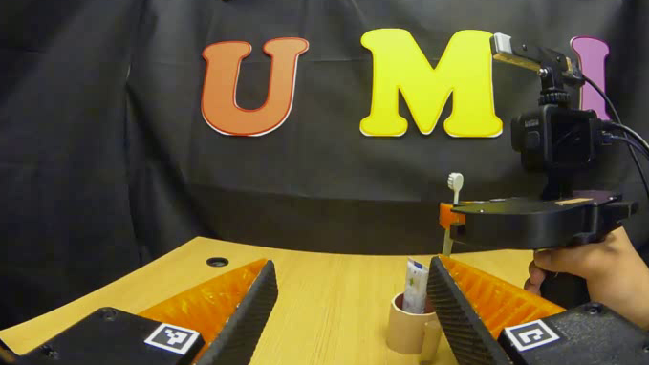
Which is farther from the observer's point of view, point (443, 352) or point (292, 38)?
point (292, 38)

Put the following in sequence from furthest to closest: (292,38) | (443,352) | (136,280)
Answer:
(292,38) > (136,280) > (443,352)

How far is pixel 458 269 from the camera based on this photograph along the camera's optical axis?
13.1cm

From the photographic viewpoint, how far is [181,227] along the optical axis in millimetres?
774

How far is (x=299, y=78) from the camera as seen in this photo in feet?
2.266

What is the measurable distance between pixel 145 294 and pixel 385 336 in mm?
398

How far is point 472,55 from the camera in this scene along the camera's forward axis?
0.614m

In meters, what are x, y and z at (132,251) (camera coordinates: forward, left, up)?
(0.715, 0.536, -0.240)

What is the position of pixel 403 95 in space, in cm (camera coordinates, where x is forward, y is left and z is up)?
(65.1, -18.0, 22.4)

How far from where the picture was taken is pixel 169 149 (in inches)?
28.58

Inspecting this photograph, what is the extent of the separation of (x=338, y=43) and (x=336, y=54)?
0.036 metres

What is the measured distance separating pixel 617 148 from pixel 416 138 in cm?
59.1

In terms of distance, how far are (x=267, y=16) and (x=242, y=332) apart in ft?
2.694

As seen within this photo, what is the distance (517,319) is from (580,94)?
775mm

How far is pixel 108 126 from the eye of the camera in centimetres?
63.6

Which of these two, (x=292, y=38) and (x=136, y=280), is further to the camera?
(x=292, y=38)

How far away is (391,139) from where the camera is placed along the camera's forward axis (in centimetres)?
66.7

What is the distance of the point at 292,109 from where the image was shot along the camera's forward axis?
0.698 m

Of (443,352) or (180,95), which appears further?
(180,95)

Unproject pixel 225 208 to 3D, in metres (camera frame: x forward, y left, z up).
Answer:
(0.743, 0.250, -0.081)

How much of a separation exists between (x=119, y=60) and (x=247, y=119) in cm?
42.1

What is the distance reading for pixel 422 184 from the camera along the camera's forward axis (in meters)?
0.662

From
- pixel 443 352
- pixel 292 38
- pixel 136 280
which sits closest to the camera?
pixel 443 352
